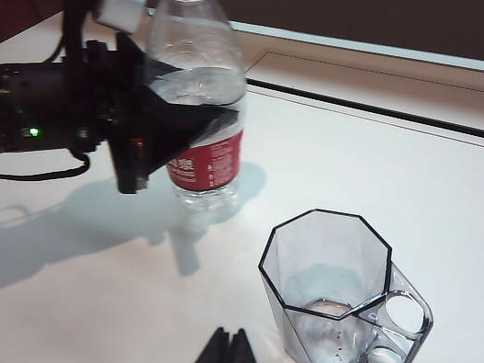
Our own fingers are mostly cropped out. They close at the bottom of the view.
the bottle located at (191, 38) vertical misalignment, end effector frame:
Up 0.021 m.
gripper advance to level with the bottle:
0.216 m.
the bottle left/right from fingers:
Left 0.047 m.
